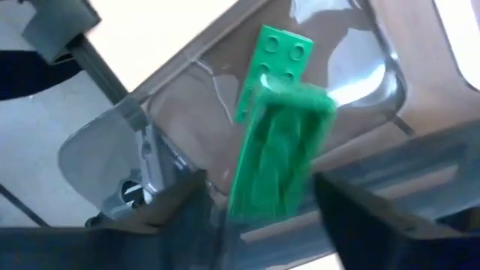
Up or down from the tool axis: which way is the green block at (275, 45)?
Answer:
up
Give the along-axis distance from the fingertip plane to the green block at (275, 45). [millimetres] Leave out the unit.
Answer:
51
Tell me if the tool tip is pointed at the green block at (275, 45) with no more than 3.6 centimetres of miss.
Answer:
no
